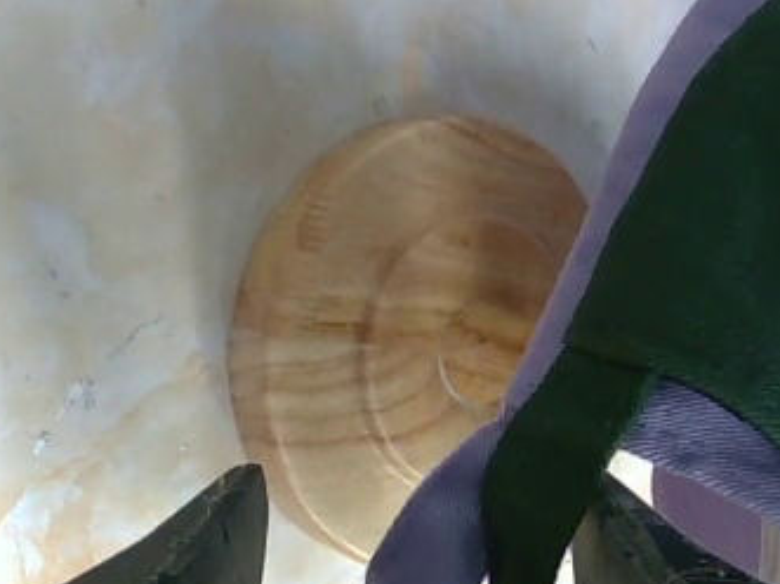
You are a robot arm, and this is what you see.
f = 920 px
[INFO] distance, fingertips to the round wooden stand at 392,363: 13.2 cm
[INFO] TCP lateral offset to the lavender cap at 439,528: 0.3 cm to the right
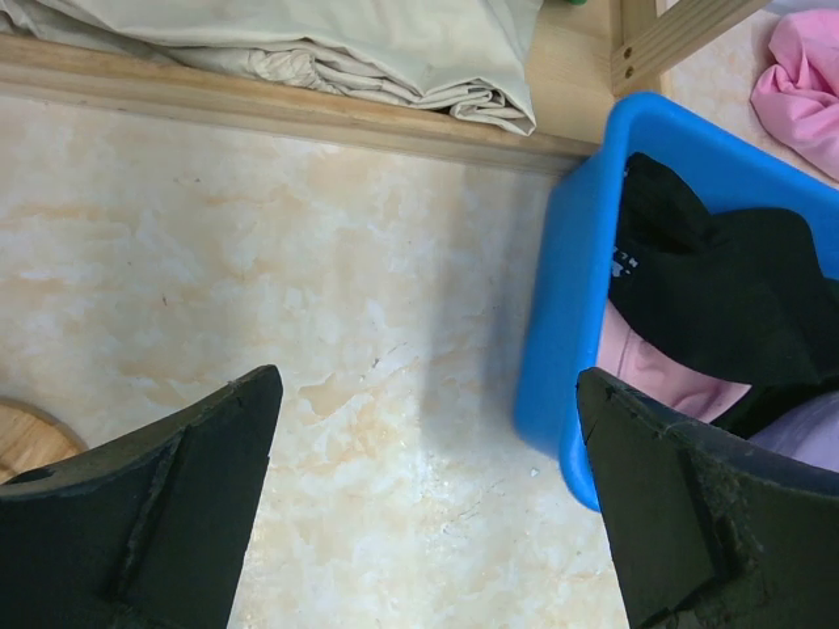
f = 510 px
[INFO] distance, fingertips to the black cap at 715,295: 33.8 cm
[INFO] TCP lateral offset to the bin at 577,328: 9.6 cm to the right
